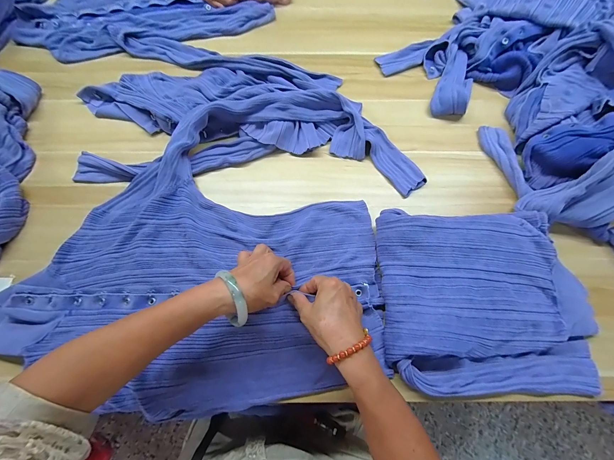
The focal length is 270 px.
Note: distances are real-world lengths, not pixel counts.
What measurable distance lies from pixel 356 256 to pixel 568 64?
0.565m

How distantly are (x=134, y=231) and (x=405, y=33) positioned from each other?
75.3 cm

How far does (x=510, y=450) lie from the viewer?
927 mm

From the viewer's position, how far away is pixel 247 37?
643 mm

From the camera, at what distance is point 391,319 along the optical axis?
38.9 centimetres

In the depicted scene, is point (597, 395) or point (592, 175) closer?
point (597, 395)

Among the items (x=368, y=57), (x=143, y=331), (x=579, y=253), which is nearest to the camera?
(x=143, y=331)

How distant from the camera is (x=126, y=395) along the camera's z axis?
14.09 inches

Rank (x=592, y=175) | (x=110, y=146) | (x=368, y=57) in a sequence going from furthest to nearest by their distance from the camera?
1. (x=368, y=57)
2. (x=110, y=146)
3. (x=592, y=175)

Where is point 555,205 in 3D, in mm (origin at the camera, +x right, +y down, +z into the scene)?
(395, -39, 436)

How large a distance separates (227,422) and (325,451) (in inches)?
6.78

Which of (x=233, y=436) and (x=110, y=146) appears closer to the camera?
(x=233, y=436)

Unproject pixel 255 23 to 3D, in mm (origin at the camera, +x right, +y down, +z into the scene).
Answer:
(-126, -498, 651)

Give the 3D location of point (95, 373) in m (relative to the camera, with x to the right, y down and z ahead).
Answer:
(-0.195, 0.133, 0.251)

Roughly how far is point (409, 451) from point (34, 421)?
0.349 meters

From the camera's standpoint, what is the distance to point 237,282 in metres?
0.323

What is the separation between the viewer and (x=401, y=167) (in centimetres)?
50.2

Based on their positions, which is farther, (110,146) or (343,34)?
(343,34)

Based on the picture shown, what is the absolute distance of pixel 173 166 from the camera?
0.468m

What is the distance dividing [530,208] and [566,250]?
0.348 feet

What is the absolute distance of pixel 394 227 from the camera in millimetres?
410

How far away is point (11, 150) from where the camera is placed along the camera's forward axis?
48.5 cm

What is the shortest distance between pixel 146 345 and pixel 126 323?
3.2cm
